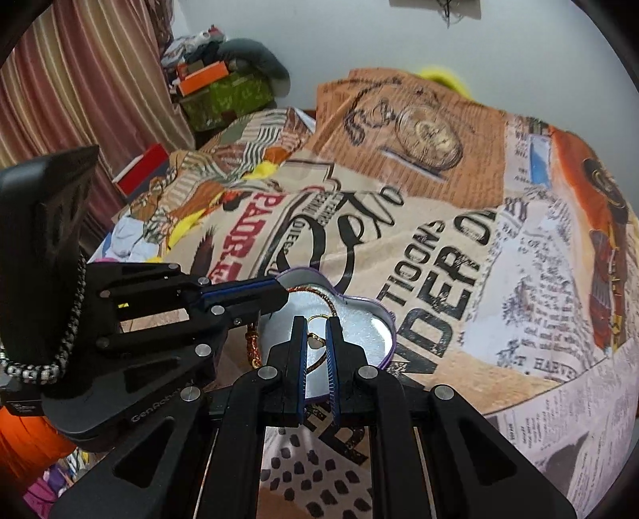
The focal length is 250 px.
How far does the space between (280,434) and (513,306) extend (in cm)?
21.0

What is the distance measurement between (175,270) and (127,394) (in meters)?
0.09

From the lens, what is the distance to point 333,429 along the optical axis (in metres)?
0.14

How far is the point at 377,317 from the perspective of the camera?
0.534 feet

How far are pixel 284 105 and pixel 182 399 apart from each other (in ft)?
5.87

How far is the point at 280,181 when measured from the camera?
1.279 feet

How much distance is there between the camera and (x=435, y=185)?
13.28 inches

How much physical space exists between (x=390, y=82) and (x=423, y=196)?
0.26 meters

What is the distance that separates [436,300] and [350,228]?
0.11m

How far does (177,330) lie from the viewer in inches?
3.82

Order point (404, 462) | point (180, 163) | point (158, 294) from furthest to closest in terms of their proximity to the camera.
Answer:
point (180, 163) → point (158, 294) → point (404, 462)

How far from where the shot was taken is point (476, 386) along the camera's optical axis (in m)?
0.13

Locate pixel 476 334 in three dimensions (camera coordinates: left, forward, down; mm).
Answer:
(-126, 153, 54)

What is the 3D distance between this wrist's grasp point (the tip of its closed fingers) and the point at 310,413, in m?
0.08

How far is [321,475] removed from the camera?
110 millimetres

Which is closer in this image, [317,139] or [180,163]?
[317,139]

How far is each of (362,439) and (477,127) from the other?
0.56 meters

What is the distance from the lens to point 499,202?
28.5 centimetres

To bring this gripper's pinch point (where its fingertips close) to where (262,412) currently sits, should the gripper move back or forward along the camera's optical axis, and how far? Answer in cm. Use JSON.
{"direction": "back", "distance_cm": 6.5}

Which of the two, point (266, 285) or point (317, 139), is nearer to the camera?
point (266, 285)

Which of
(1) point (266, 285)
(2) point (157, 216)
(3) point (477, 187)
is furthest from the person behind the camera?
(2) point (157, 216)

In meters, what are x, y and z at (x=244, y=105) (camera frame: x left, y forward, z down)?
(0.398, 1.215, -0.948)

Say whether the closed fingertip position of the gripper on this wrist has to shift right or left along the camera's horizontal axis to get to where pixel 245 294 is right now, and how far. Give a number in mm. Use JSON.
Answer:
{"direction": "left", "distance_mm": 38}

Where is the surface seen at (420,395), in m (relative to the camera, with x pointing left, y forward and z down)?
(-0.037, 0.069, 0.044)

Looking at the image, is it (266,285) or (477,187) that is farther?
(477,187)

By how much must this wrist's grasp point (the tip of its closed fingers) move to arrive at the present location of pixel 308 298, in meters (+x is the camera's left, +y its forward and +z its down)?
(0.003, 0.049, -0.012)

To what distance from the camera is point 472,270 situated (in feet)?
0.59
